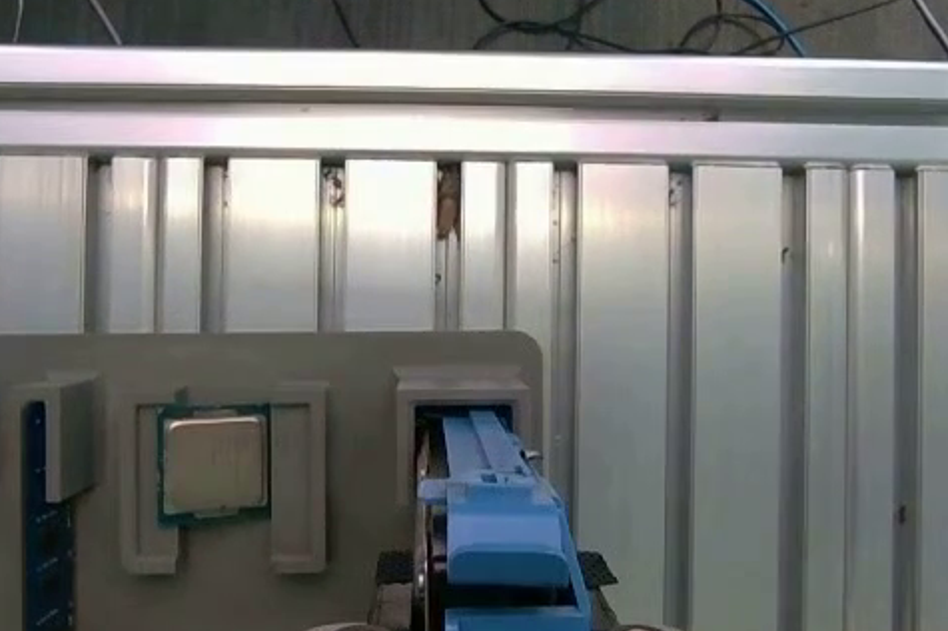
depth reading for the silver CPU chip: 25 centimeters
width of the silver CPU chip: 3 centimeters
